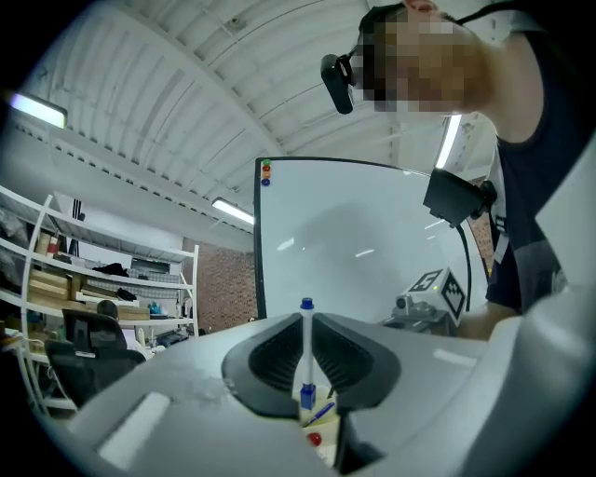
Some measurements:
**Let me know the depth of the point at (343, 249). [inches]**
14.9

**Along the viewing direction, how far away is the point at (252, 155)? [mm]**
1485

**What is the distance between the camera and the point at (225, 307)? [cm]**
327.0

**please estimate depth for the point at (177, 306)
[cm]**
138.1

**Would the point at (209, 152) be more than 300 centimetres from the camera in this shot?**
no

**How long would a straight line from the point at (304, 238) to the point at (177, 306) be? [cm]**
211.9

